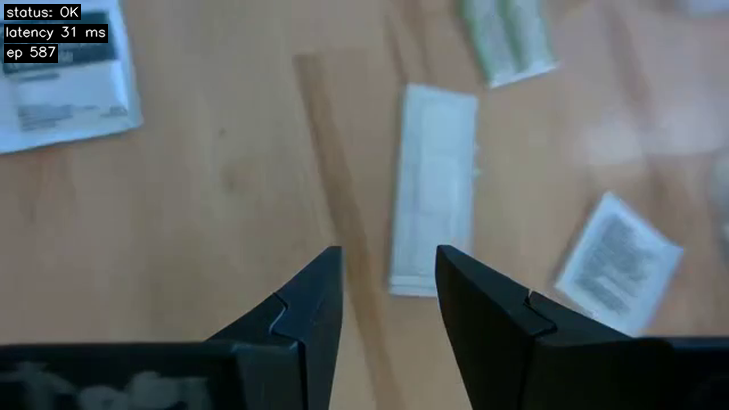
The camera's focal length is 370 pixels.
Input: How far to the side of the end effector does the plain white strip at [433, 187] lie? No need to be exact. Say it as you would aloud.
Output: right twenty millimetres
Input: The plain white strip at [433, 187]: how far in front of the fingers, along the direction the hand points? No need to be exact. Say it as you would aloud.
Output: fifty-seven millimetres
